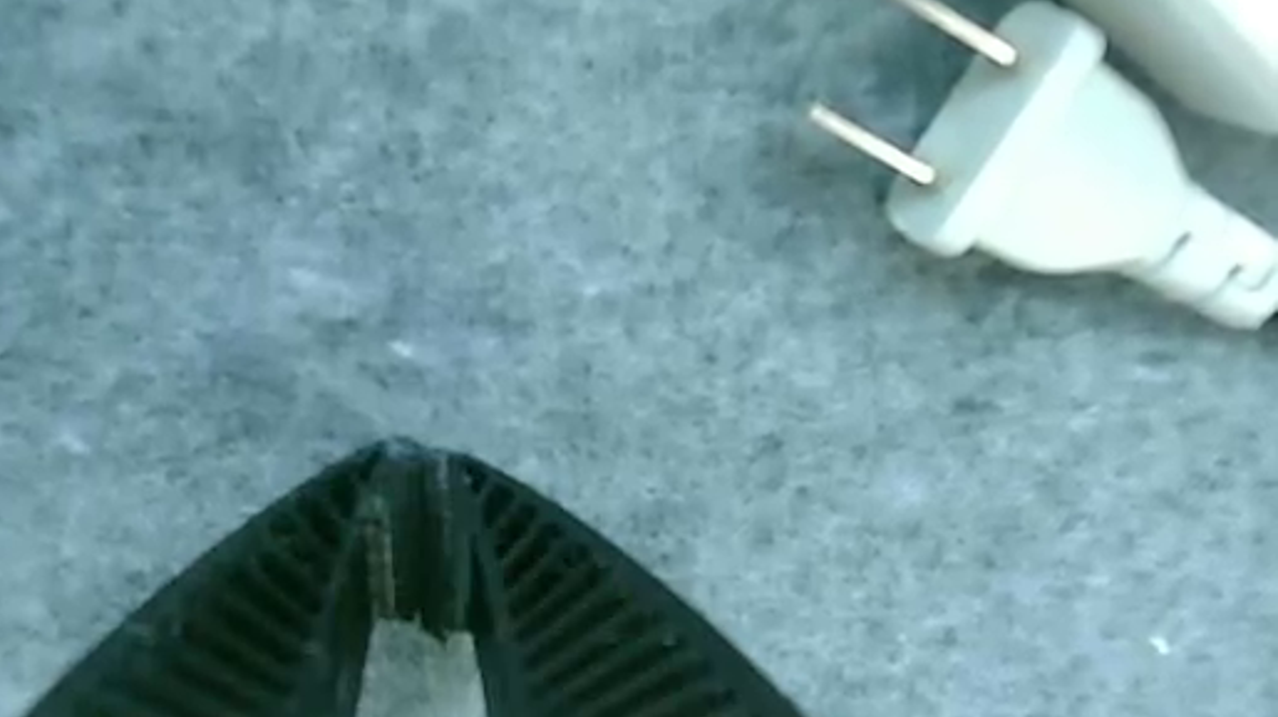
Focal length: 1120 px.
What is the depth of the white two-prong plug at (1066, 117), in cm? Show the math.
Real size ~ 2.3 cm
Edge pixels: (1029, 269), (1090, 25)
Size in pixels = sqrt((1090 - 1029)**2 + (269 - 25)**2) = 252 px
Distance = focal length * real size / size in pixels = 1120 * 2.3 / 252 = 10.2 cm
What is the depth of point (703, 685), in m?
0.088
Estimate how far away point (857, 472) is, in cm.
12.2
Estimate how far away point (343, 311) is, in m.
0.115
